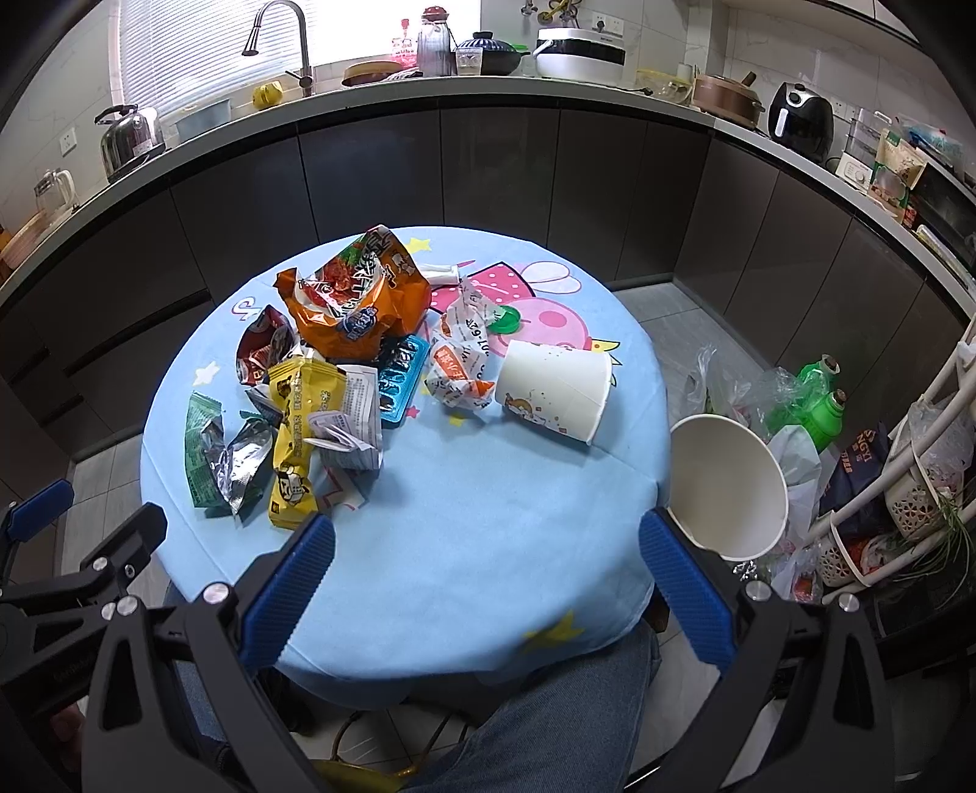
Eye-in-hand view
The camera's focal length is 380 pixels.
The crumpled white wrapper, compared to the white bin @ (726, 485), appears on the left side in the image.
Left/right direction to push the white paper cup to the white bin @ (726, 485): right.
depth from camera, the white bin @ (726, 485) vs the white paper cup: farther
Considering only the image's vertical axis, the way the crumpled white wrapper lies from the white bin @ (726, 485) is up.
